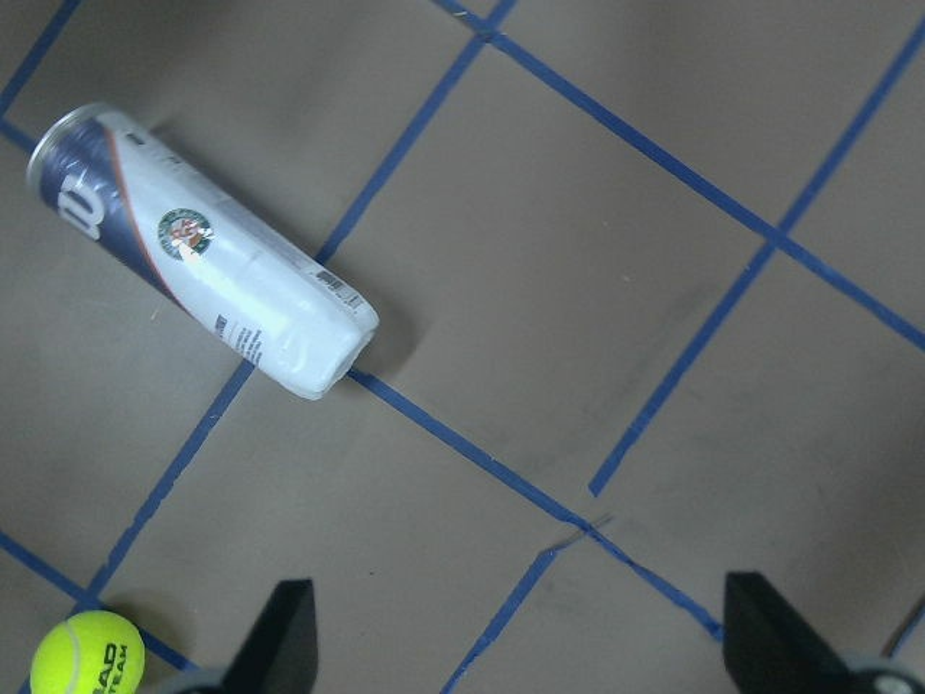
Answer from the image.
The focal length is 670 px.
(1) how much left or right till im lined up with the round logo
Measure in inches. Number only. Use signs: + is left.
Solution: +6.9
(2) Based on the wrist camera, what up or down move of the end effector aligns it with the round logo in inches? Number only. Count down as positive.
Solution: -4.0
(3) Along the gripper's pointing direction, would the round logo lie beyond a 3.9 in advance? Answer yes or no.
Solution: Yes
